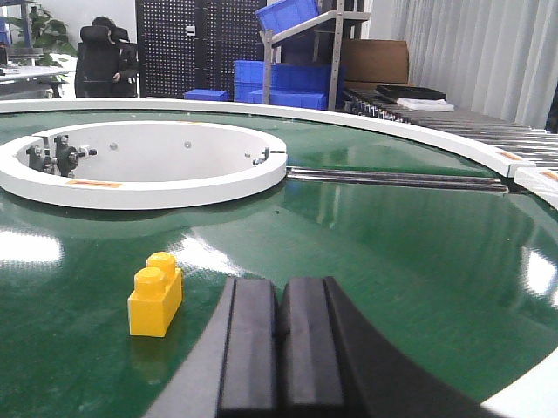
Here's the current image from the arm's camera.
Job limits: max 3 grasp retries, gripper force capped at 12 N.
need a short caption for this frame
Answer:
Gripper facing a small block on a green tabletop
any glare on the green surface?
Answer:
Yes, there are bright reflections on it, including at the left and right sides.
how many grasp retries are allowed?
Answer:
3 retries
Need depth of the spot at (528, 83) from the camera. Tell me briefly.
Answer:
The spot at (528, 83) sits about 224.9cm away.
What's the distance to the yellow brick at pixel (155, 295) from the camera position? Tell me briefly.
Answer:
Looks like 39.1cm.
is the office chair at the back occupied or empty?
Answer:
The black chair in the background looks empty.
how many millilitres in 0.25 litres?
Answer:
250 mL
